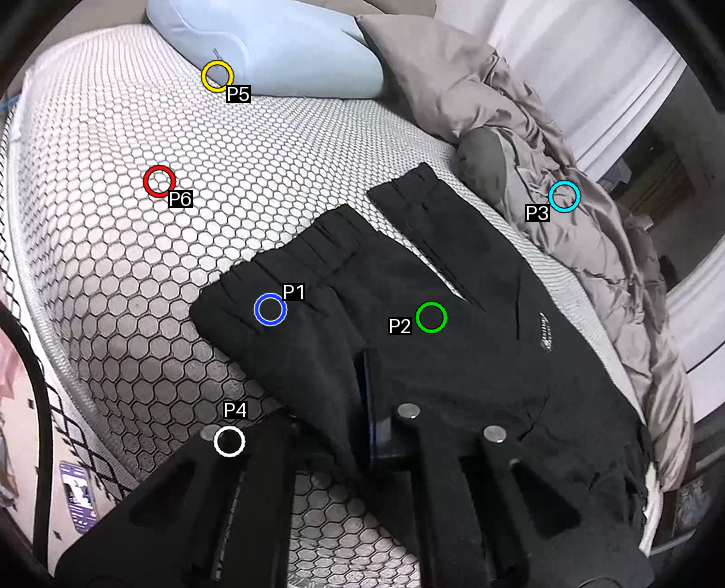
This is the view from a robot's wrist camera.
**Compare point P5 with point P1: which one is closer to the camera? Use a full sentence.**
Comparing point P5 with point P1, the nearer to the camera is point P1.

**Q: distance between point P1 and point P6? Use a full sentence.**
Point P1 and point P6 sit about 118 millimetres from each other.

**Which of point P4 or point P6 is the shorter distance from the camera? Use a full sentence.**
Looking at point P4 and point P6, what sits nearer the lens is point P4.

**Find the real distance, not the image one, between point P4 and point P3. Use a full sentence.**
Point P4 and point P3 are 854 millimetres apart.

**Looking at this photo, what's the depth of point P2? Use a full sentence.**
Point P2 sits 204 millimetres from the camera.

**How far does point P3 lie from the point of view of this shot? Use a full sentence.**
Point P3 appears at a camera distance of 580 millimetres.

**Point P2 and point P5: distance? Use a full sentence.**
The distance separating point P2 and point P5 is roughly 364 millimetres.

